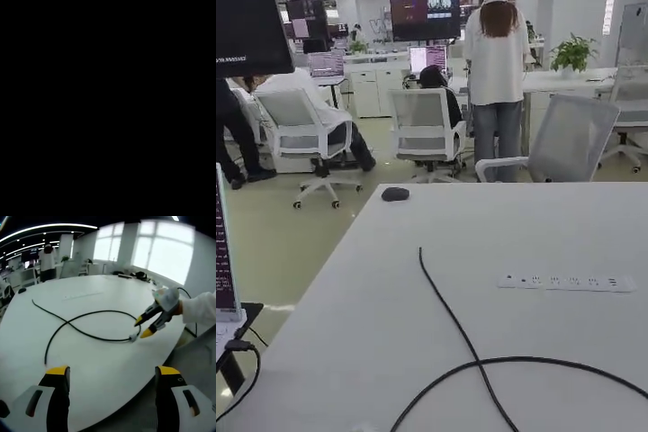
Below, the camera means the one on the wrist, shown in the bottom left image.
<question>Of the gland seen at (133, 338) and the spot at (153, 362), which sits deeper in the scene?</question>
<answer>the gland seen at (133, 338)</answer>
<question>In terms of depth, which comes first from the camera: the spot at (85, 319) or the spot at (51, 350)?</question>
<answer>the spot at (51, 350)</answer>
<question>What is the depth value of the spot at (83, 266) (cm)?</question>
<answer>about 278.4 cm</answer>
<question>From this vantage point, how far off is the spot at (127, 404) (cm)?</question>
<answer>about 17.5 cm</answer>
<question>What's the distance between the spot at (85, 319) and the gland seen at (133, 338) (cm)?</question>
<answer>about 21.4 cm</answer>
